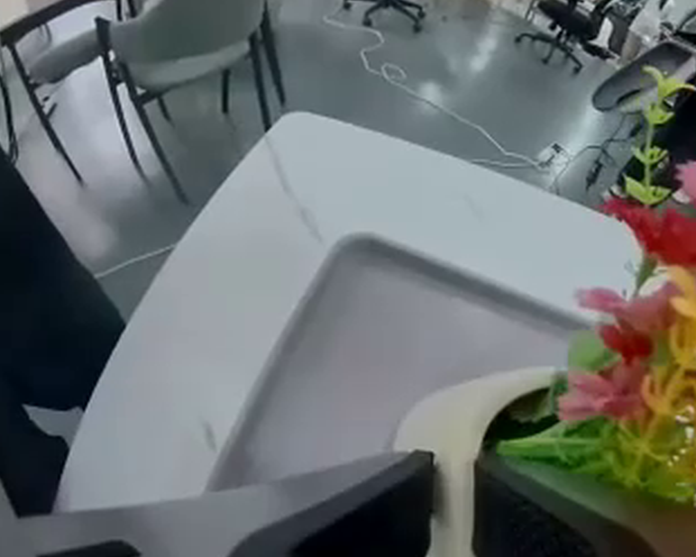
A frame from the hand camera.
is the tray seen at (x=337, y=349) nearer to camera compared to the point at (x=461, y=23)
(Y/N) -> Y.
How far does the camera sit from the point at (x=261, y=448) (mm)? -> 192
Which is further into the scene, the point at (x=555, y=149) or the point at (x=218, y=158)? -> point at (x=555, y=149)
